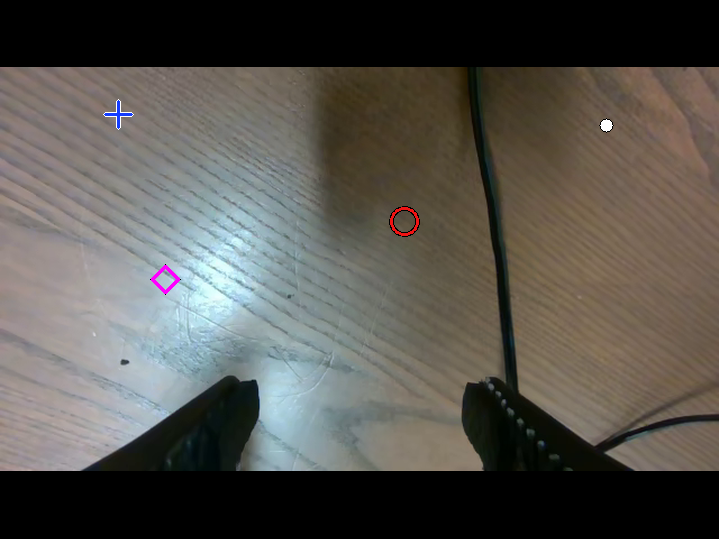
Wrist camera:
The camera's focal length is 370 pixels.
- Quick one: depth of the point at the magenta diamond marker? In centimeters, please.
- The point at the magenta diamond marker is at a depth of 17.5 cm.
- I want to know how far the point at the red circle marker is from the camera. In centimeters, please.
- From the viewpoint of this photo, the point at the red circle marker is 17.6 cm away.
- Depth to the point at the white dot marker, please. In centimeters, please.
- The distance between the lens and the point at the white dot marker is 16.9 cm.
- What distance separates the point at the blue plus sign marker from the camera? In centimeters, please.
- The photo places the point at the blue plus sign marker at a depth of 14.9 cm.
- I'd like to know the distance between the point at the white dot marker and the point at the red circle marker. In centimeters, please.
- As the crow flies, the point at the white dot marker to the point at the red circle marker is 10.4 cm.
